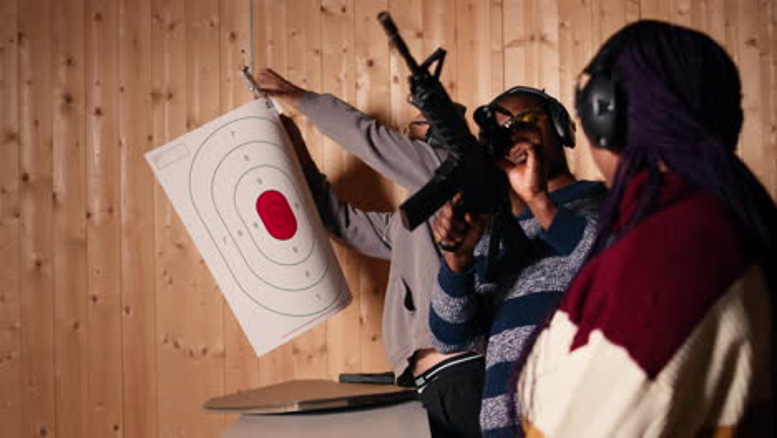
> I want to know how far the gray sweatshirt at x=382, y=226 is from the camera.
3.19 metres
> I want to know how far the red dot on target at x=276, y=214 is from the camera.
3.10 metres
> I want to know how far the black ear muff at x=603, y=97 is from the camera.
1.89 metres
